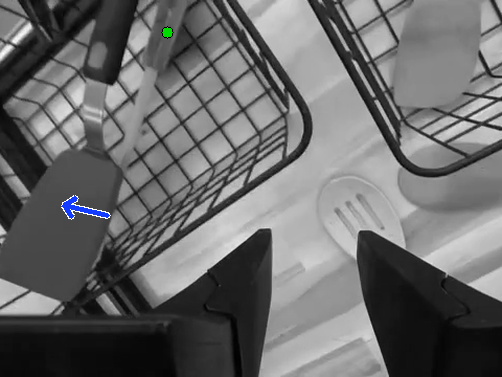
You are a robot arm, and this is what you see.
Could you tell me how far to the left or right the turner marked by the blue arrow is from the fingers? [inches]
Left by 7.7 inches.
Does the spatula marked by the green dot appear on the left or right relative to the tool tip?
Left.
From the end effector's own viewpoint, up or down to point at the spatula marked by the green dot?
Up.
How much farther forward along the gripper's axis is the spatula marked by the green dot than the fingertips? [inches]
8.2 inches.
